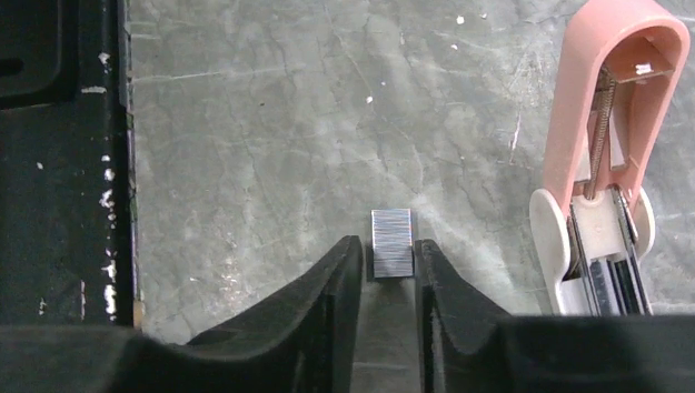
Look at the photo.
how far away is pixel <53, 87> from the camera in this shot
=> Around 17.1 centimetres.
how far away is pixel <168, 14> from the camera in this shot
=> Around 18.2 centimetres.
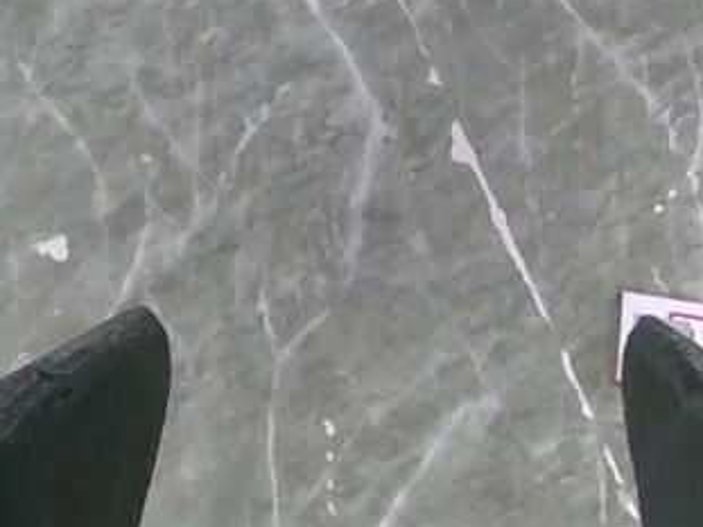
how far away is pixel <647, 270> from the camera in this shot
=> Around 41.7 centimetres.
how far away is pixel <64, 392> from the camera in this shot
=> Around 11.1 centimetres.
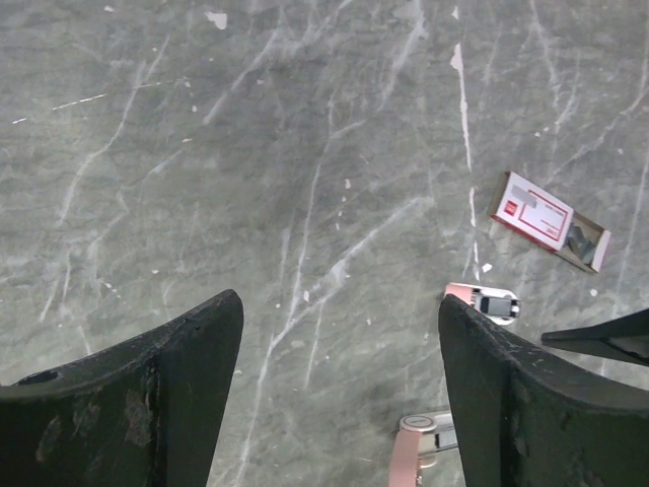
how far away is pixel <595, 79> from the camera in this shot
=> Around 37.0 centimetres.
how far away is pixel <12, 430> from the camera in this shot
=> Around 5.3 centimetres.
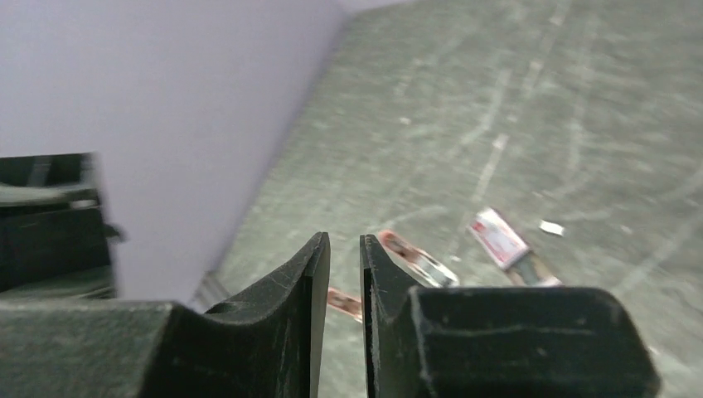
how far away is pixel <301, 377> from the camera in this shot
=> Around 8.5 centimetres.
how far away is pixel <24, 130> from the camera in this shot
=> Around 56.0 centimetres.
